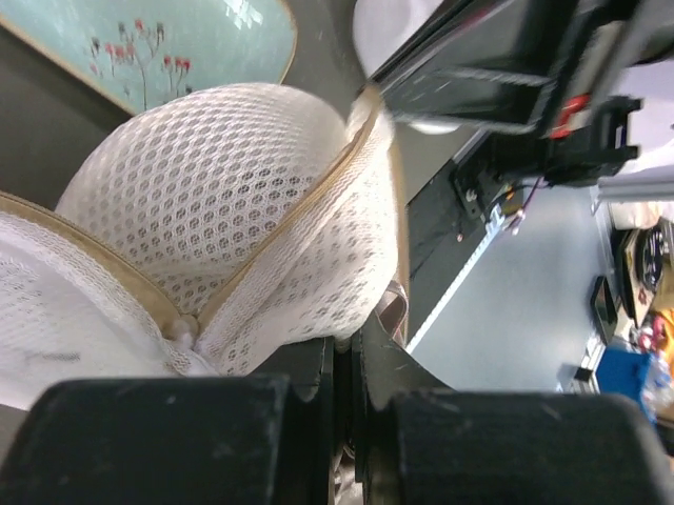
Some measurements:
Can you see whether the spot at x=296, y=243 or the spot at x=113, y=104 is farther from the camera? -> the spot at x=113, y=104
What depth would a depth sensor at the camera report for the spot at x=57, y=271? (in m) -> approx. 0.103 metres
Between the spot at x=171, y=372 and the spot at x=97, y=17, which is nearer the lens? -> the spot at x=171, y=372
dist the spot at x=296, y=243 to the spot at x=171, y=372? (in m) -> approx. 0.049 metres
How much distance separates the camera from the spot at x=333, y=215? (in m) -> approx. 0.112 metres
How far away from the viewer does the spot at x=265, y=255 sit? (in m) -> approx. 0.110 metres
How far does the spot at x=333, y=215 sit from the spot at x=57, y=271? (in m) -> approx. 0.072 metres
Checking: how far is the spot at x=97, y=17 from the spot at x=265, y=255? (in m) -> approx. 0.214 metres
